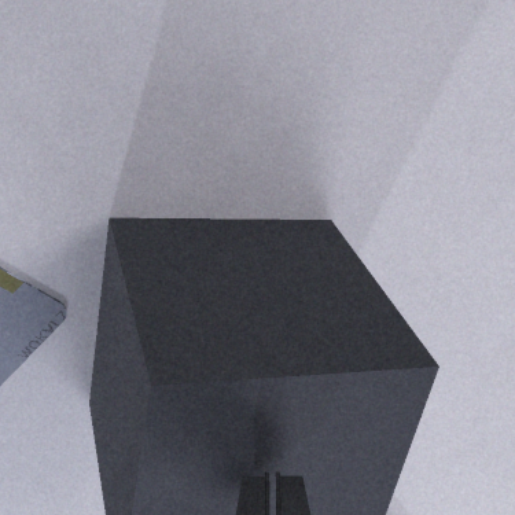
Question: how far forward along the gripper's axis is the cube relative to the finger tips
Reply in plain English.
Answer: That'd be 0.5 cm.

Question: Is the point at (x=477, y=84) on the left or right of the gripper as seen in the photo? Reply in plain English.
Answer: Right.

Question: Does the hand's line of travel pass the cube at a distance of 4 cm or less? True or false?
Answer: true

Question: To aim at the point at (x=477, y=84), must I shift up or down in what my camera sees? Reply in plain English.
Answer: Up, in its own frame.

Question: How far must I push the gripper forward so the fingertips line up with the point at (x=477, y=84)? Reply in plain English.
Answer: 6.8 cm or so.

